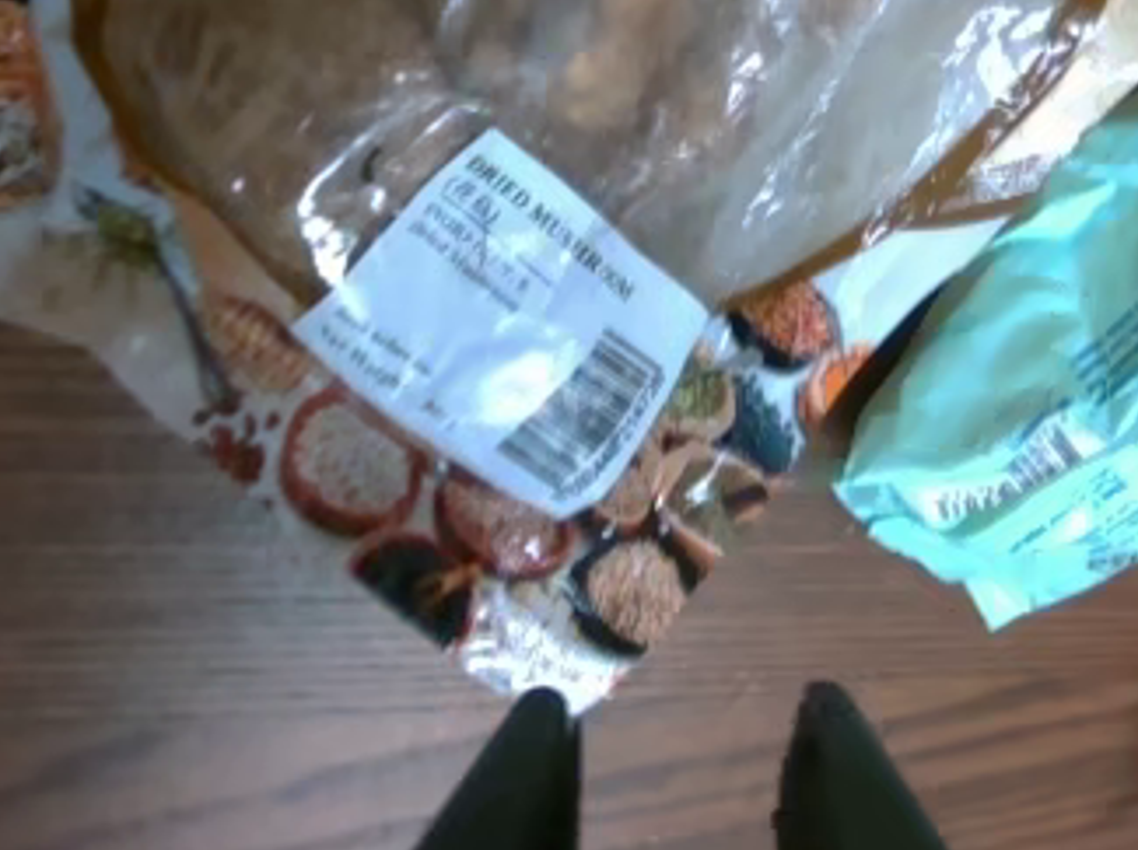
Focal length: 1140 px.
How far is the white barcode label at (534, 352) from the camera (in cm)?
16.5
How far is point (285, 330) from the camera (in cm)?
15.4
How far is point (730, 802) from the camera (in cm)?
24.5
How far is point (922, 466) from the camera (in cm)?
17.5
